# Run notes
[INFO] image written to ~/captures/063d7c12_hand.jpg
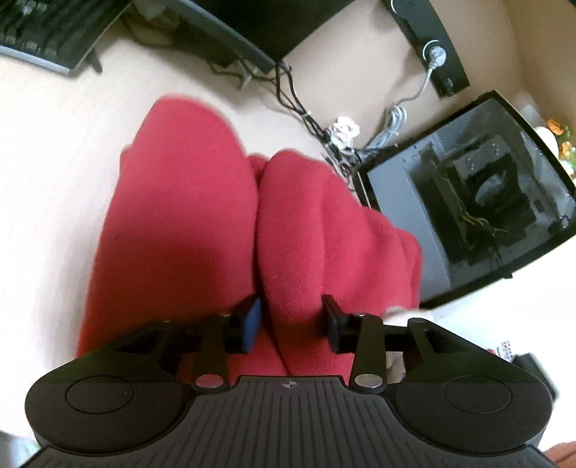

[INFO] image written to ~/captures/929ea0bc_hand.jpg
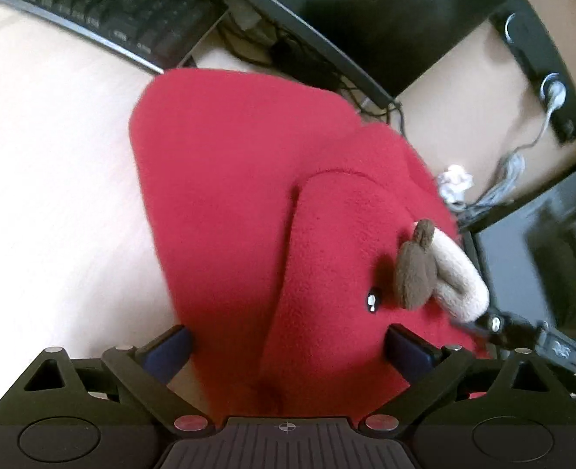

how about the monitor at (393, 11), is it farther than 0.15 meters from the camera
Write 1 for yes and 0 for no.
1

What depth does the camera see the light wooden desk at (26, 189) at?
roughly 0.138 meters

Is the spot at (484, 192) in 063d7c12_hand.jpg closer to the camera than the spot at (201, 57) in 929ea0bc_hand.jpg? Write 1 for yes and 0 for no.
0

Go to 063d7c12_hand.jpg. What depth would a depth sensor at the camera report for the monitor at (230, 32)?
roughly 0.217 meters

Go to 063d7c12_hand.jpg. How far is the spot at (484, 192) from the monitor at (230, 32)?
roughly 0.488 meters

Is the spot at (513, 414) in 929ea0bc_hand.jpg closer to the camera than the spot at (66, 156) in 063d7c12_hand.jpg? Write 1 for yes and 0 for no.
1

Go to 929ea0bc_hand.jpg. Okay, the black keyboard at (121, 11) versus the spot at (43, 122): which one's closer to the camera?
the spot at (43, 122)

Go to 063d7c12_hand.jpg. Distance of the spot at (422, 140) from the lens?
roughly 0.519 meters

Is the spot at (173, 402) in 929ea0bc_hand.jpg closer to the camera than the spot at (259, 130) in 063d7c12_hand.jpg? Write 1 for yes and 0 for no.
1

